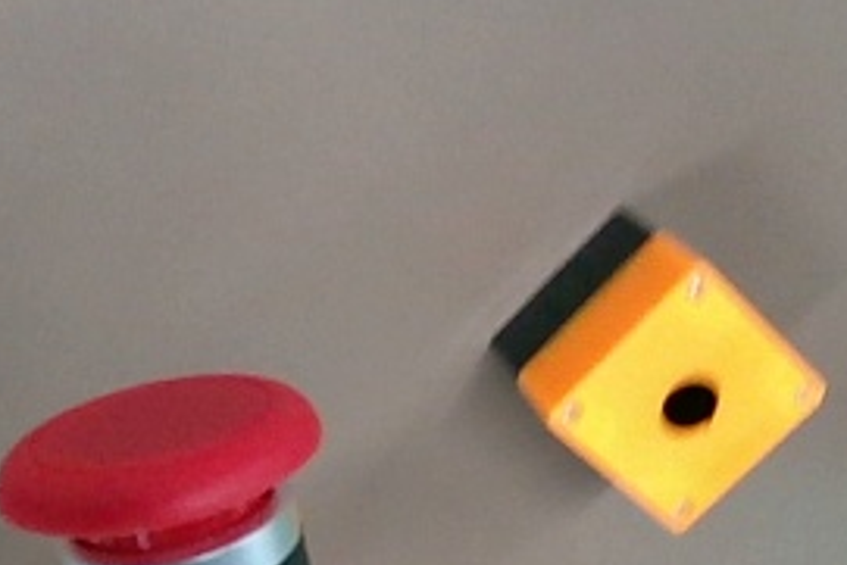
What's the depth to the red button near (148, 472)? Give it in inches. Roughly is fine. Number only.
5

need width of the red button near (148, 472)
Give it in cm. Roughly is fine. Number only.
4

